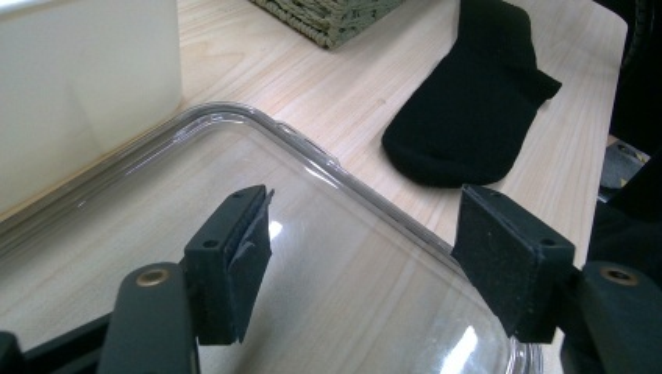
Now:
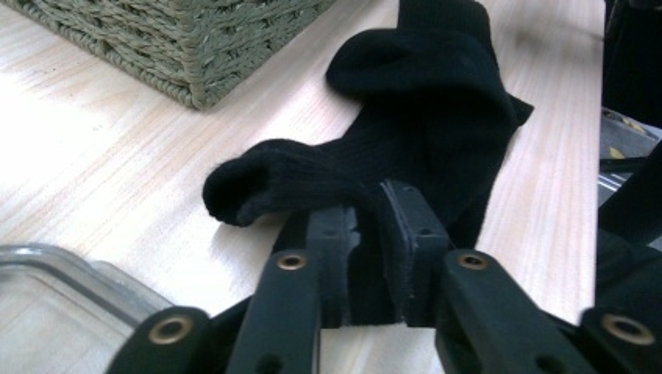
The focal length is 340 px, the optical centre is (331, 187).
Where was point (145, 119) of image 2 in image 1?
[292, 49]
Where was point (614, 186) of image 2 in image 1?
hidden
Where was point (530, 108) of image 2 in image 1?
[558, 84]
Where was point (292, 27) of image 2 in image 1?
[390, 4]
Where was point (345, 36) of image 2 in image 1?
[423, 19]
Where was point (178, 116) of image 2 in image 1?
[313, 50]
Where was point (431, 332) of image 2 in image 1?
hidden
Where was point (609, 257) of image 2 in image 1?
[609, 218]
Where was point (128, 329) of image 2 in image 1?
[299, 162]
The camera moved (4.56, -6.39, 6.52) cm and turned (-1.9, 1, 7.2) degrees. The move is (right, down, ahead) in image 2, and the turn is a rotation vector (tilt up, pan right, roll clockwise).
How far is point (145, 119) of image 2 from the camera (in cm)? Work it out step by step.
In image 1: (292, 49)
Lens distortion: small
With the camera's turn undone = (292, 49) rotated by (1.9, -1, -7.2) degrees = (267, 42)
Parallax in x = 267 - 145 = 122 px
Pixels from centre = 267 - 331 = -64 px
Depth = (focal length * move right - pixels from centre * move ahead) / parallax = (340 * 4.56 - (-64) * 6.52) / 122 = (1550.4 - (-417.28)) / 122 = 1967.68 / 122 = 16.1 cm
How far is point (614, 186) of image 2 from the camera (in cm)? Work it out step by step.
In image 1: hidden, so can't triangulate
Depth by eye ≈ 111.4 cm
